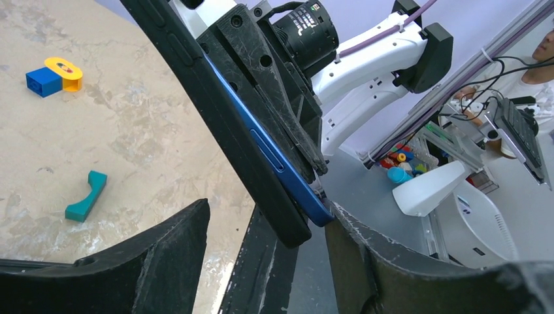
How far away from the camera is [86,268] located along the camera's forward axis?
6.5 cm

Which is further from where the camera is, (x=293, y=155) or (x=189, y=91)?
(x=293, y=155)

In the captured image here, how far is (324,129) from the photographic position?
1.720 ft

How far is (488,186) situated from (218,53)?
9.226ft

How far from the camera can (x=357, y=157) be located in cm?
89.0

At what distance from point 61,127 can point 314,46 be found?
467 mm

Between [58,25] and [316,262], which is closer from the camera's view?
[316,262]

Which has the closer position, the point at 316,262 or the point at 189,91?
the point at 189,91

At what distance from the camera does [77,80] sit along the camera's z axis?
526 mm

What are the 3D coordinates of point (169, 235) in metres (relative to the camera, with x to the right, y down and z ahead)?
(-0.038, 0.026, 0.095)

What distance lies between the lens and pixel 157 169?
0.526 metres

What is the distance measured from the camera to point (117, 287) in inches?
2.53

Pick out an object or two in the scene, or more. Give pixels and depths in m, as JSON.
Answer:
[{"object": "phone", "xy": [294, 190], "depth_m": 0.110}]

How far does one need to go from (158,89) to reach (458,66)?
0.723 m

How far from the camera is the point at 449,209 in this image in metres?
0.941

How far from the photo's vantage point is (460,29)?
632 millimetres

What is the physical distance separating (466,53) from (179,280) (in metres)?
0.791

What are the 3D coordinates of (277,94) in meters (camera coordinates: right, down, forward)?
(-0.002, -0.039, 0.170)
